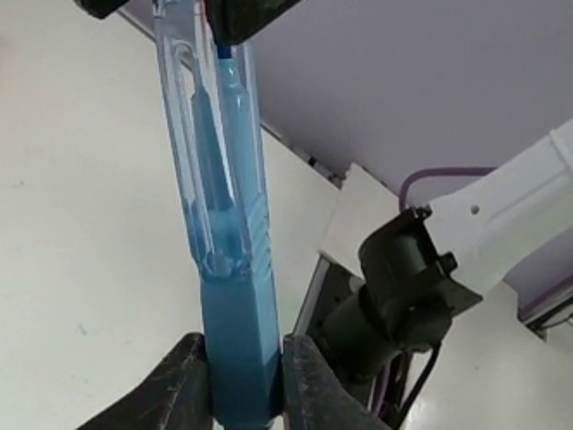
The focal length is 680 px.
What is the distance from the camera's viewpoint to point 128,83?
25.58 inches

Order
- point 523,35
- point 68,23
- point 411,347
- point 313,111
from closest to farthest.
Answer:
point 411,347 → point 68,23 → point 523,35 → point 313,111

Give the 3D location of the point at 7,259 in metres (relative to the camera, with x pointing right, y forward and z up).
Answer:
(-0.183, 0.439, -0.030)

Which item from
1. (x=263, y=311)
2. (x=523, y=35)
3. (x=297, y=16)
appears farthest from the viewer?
(x=297, y=16)

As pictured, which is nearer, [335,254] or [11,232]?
[11,232]

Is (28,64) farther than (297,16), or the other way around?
(297,16)

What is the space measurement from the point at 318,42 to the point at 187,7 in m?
0.662

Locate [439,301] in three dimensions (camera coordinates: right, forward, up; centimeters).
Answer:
(10.8, 47.4, -6.1)

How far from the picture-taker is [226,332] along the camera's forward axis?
0.429ft

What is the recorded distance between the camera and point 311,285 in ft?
2.032

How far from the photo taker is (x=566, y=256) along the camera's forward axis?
0.806m

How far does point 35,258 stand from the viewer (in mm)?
453

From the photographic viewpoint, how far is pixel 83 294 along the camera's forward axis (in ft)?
1.504

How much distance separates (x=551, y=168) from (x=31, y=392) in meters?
0.351

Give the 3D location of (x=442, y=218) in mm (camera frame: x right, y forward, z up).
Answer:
(109, 476, -3)

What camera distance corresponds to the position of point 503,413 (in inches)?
26.69

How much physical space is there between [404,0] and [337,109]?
13.9 cm

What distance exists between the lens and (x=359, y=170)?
81.3 centimetres

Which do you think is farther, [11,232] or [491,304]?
[491,304]

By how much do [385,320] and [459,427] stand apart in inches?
7.56

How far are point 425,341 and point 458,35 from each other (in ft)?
1.181

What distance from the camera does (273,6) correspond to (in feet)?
0.367

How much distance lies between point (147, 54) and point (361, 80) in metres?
0.232
